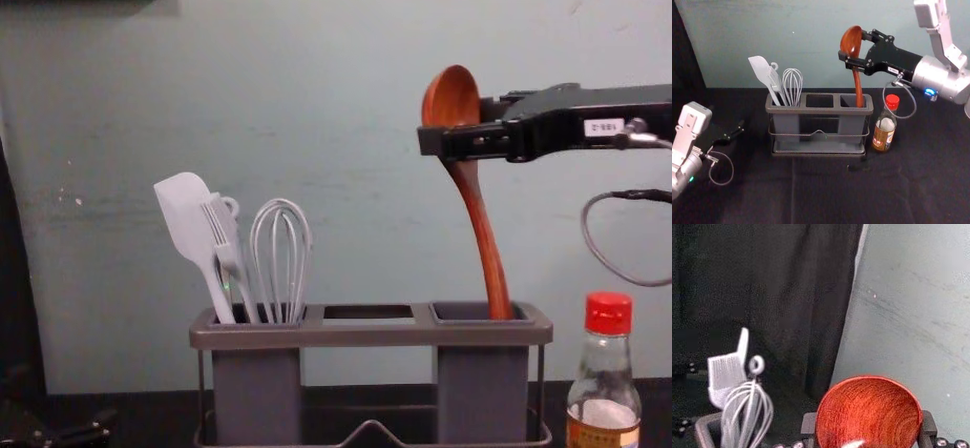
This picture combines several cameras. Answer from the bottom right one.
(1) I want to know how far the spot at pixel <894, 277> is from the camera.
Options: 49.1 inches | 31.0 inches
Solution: 31.0 inches
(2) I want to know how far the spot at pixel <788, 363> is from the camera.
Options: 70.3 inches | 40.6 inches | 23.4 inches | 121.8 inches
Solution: 40.6 inches
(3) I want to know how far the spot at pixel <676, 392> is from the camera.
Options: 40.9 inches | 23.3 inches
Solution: 23.3 inches
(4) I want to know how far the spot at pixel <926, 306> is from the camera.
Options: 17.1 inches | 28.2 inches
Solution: 28.2 inches
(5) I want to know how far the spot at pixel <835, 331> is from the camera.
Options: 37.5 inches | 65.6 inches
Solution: 37.5 inches
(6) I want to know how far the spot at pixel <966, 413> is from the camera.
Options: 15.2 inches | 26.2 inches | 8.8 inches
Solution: 26.2 inches
